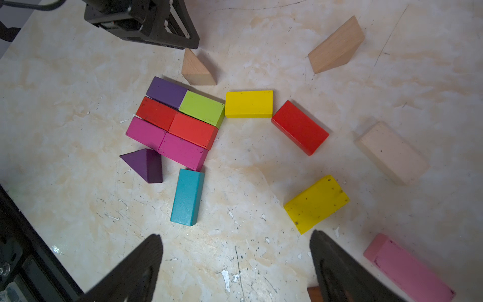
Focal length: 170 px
Can you tell whether the red block at pixel <297, 126> is broader than 2 inches? Answer yes or no. Answer: no
How wide is the teal block at pixel <190, 179> from the gripper's point of view? Measure in inches. Number only. Answer: 1.3
Report the depth value at the pink wooden block at pixel <408, 273>. Measure in inches. Number only. Answer: 6.1
What's the distance from my viewpoint to the red block at pixel <297, 126>? Measure in inches. Number only. Answer: 7.8
how long is the thing, the yellow block at pixel <317, 202>
Measure in inches. Number only. Answer: 2.4
Out of the teal block at pixel <190, 179> and the yellow block at pixel <317, 202>, which one is the farther away? Answer: teal block
